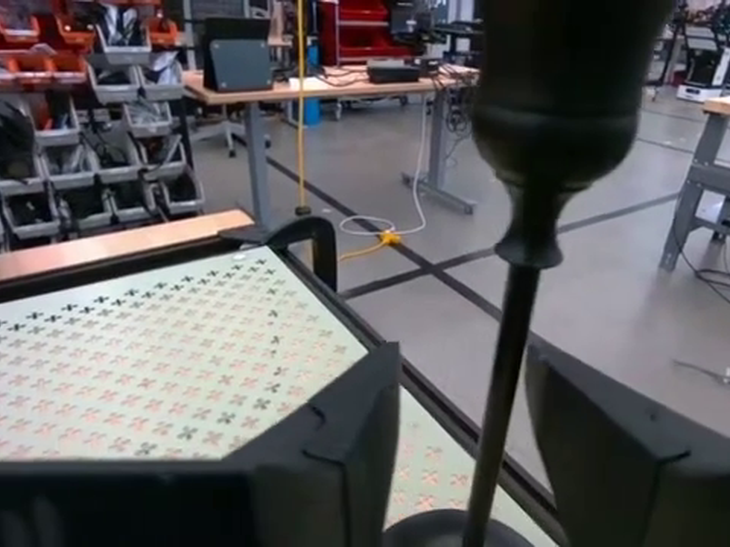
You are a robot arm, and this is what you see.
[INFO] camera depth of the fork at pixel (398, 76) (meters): no fork in view
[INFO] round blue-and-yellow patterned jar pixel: no round blue-and-yellow patterned jar visible
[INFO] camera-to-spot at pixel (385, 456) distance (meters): 0.08
